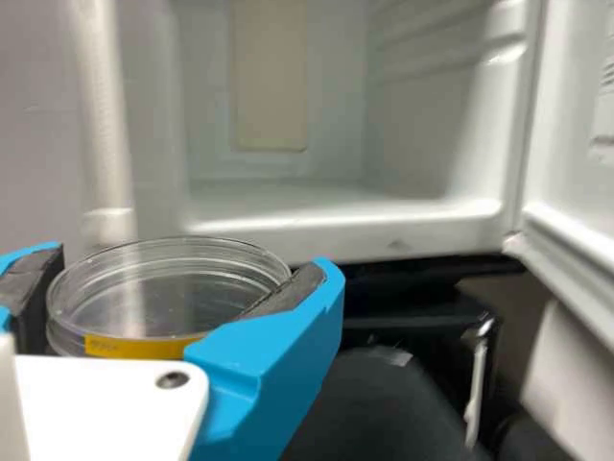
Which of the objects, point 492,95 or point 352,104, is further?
point 352,104

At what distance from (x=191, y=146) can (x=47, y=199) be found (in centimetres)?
26.4

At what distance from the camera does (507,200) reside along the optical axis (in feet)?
1.221

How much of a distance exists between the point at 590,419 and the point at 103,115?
1.410 ft

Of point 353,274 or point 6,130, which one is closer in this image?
point 6,130

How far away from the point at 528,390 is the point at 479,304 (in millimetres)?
132

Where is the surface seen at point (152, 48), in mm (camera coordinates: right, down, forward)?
(-94, -110, 265)

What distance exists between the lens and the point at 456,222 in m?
0.358

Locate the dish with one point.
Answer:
[182, 287]

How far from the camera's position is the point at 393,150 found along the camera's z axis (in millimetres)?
525

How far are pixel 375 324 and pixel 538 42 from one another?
254mm

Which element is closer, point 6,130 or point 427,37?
point 6,130

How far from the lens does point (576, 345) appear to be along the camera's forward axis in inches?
14.43

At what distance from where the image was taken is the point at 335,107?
0.564 m

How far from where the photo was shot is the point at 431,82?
0.456 m

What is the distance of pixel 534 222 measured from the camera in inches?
13.58

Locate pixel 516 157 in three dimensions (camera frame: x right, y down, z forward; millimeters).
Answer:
(177, -61, 366)

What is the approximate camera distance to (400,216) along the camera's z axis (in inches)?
13.52
